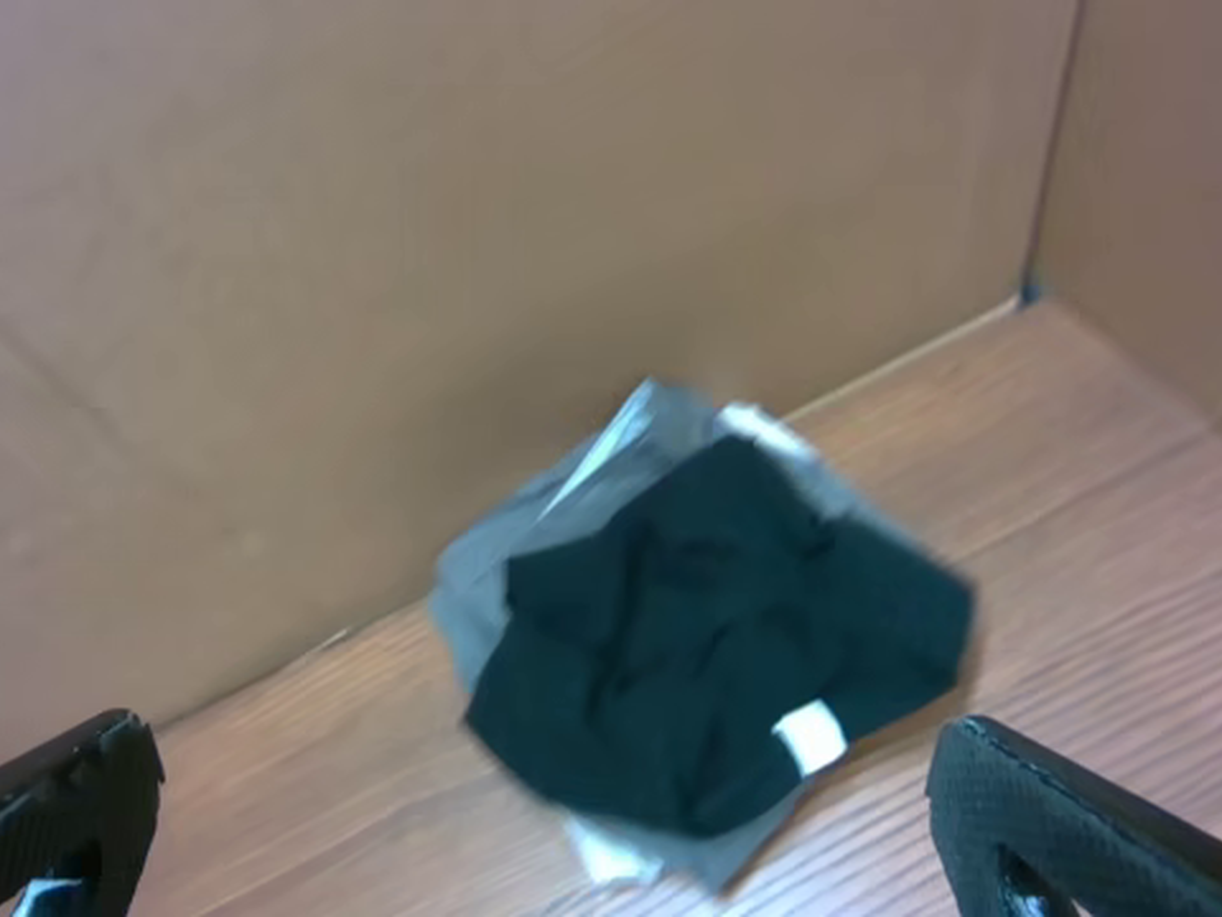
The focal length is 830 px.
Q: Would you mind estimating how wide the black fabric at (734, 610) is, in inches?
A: Just about 10.5 in.
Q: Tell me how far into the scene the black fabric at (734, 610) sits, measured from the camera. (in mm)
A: The black fabric at (734, 610) sits about 515 mm away.
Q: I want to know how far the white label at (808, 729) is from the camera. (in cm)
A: It's 48.4 cm away.
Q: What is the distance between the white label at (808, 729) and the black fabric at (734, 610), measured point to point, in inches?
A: My estimate is 3.2 in.
